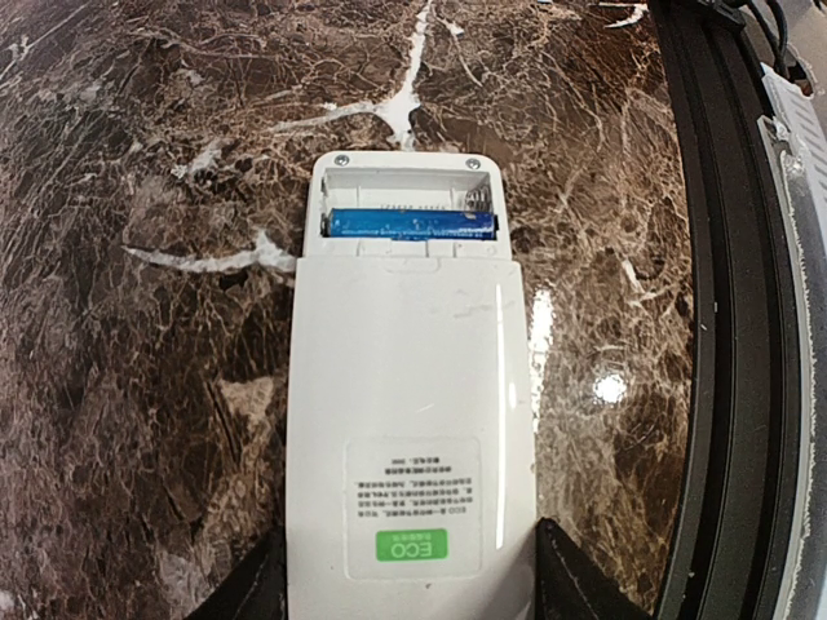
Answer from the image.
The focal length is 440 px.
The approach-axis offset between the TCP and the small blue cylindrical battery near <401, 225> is 47 millimeters.
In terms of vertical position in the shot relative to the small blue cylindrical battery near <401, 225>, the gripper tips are further down.
